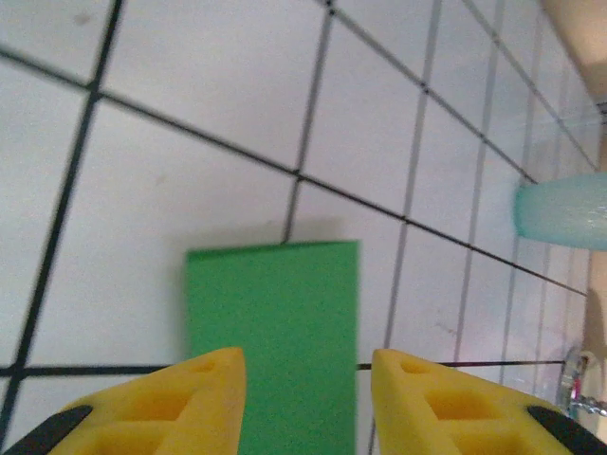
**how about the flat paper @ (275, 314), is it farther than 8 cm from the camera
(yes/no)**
Yes

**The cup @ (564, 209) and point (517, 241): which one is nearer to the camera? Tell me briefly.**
It's the cup @ (564, 209).

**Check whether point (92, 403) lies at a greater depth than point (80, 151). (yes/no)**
No

